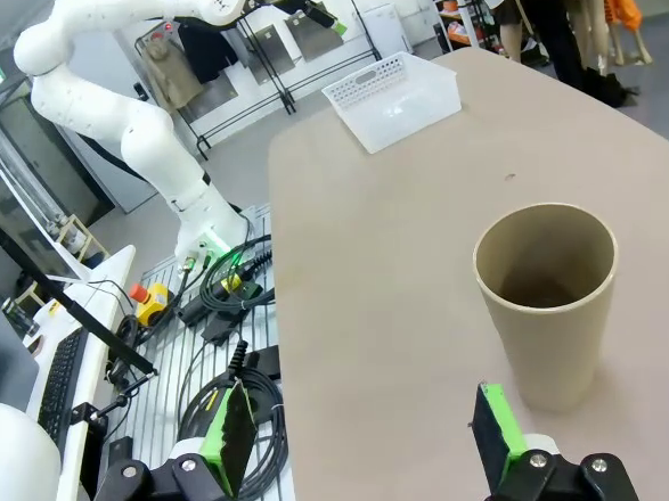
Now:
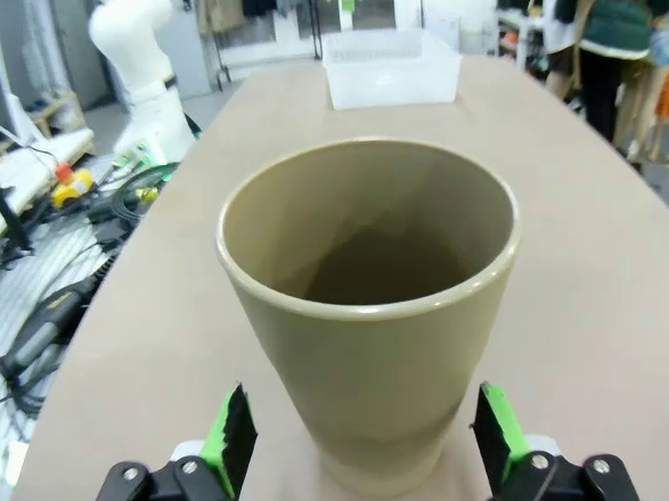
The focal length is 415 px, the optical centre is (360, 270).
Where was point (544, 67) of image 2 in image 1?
[491, 22]
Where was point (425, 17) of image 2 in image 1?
[363, 18]
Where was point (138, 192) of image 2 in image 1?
[223, 283]
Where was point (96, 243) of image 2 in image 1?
[206, 341]
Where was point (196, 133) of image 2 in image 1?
[239, 212]
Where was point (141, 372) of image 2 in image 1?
[364, 414]
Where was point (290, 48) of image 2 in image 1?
[253, 96]
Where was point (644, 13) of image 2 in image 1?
out of view
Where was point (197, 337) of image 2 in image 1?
[392, 371]
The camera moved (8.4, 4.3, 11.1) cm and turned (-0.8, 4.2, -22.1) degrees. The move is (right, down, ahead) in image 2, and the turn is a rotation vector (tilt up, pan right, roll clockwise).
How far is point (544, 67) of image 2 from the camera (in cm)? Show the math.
In image 1: (491, 22)
Lens distortion: too large to triangulate
Depth by eye ≈ 232.5 cm
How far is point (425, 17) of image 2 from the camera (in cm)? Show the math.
In image 1: (363, 18)
Lens distortion: too large to triangulate
Depth by eye ≈ 326.8 cm
